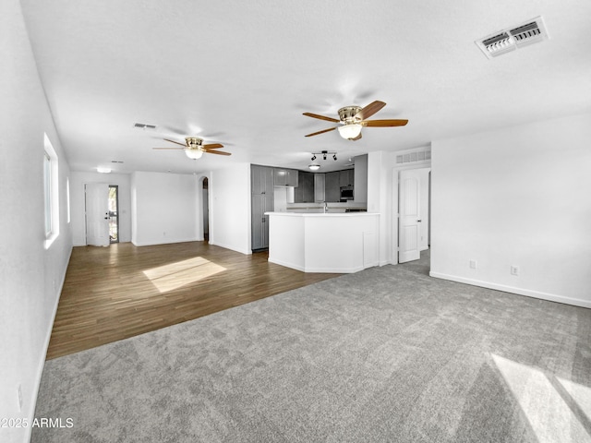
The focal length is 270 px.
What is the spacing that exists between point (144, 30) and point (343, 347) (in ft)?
9.58

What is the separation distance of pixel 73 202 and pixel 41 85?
778cm

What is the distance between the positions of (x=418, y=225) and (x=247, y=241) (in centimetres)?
452

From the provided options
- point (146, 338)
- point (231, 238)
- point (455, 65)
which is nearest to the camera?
point (455, 65)

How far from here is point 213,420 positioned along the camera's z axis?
164 centimetres

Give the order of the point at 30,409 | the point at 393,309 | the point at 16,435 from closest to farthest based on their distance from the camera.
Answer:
the point at 16,435, the point at 30,409, the point at 393,309

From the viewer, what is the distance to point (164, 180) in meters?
9.27

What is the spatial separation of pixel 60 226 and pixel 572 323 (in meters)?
7.03

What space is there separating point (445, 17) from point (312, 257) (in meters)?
4.27

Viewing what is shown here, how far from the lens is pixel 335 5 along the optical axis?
5.11ft

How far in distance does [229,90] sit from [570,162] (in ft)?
14.6

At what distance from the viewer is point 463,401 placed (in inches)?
70.7

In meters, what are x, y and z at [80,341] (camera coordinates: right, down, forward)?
(-2.13, 1.19, 2.65)

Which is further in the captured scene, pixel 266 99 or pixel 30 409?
pixel 266 99

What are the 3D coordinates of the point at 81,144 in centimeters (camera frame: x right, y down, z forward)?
(-399, -144, 498)

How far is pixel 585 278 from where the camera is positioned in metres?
3.48

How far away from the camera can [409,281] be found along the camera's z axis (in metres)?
4.61

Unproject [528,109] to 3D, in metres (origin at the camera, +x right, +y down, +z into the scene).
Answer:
(2.84, -1.37, 3.24)

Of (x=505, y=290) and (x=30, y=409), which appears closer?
(x=30, y=409)

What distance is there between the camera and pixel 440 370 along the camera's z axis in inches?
84.1

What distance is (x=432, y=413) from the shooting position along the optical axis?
5.56 ft

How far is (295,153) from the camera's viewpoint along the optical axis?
6.07 meters

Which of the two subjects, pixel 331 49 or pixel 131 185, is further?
pixel 131 185
